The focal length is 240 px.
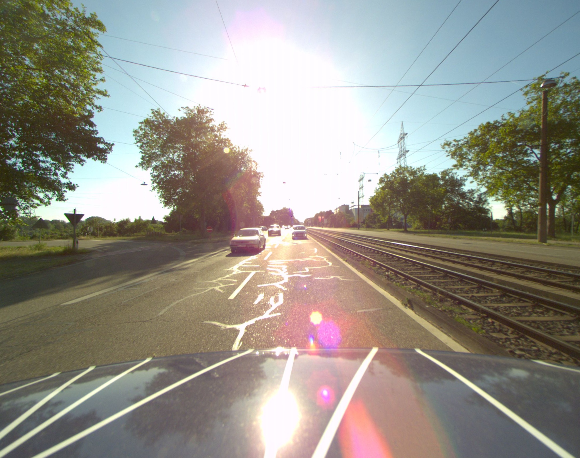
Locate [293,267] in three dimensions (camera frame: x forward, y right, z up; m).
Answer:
(9.45, 0.14, -1.50)

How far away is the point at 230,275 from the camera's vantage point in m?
8.28

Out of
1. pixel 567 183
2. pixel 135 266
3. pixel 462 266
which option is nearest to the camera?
pixel 462 266

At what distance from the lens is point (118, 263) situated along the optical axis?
12695 mm

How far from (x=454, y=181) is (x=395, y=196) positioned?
24040 mm

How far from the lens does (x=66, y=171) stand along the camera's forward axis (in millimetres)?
17546

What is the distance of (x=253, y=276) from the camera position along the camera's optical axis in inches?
313

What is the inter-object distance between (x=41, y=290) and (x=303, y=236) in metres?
22.2

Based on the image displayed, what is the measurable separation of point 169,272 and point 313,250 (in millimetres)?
8530

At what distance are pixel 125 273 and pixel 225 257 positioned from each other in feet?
15.8

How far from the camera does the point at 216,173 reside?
2974 cm

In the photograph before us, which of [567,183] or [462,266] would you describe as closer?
[462,266]

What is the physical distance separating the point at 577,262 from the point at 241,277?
1373cm

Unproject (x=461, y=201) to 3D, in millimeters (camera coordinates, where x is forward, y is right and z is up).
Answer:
(63642, 45885, 7420)

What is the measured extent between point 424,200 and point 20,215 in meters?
52.5

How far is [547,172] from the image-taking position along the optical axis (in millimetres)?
21179

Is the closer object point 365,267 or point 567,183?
point 365,267

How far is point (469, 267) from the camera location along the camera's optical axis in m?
9.37

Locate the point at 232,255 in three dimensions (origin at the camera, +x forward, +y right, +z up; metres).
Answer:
(13.83, -3.28, -1.50)

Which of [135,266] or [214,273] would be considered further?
[135,266]

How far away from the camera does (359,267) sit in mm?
8315

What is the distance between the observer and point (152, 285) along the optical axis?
7.27 metres

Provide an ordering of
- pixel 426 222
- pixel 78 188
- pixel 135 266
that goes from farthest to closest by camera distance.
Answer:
pixel 426 222
pixel 78 188
pixel 135 266
